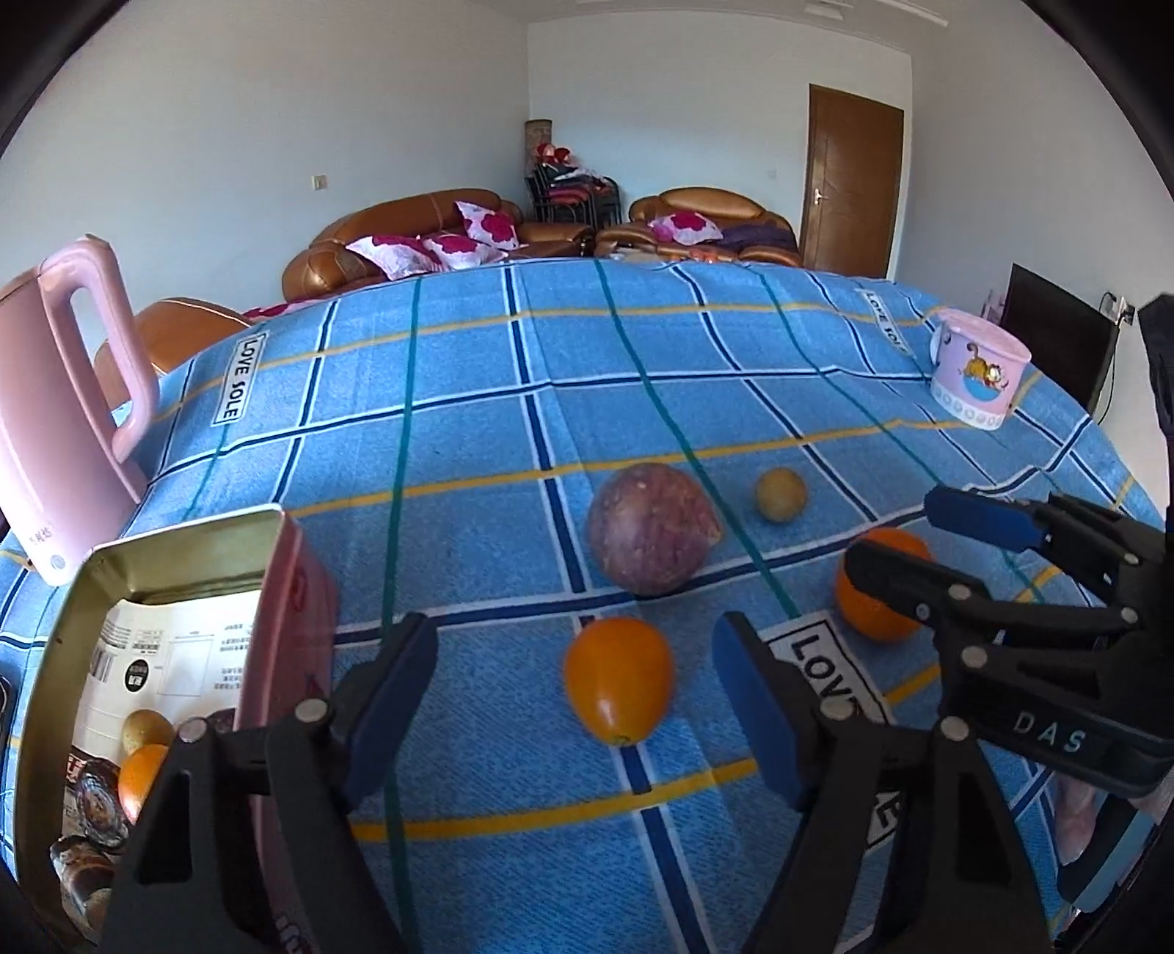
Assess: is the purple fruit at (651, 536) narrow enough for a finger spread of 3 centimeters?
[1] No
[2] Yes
1
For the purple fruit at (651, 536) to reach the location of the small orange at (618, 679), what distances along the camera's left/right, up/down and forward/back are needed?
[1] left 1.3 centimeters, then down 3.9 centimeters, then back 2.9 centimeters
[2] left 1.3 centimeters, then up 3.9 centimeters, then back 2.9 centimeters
1
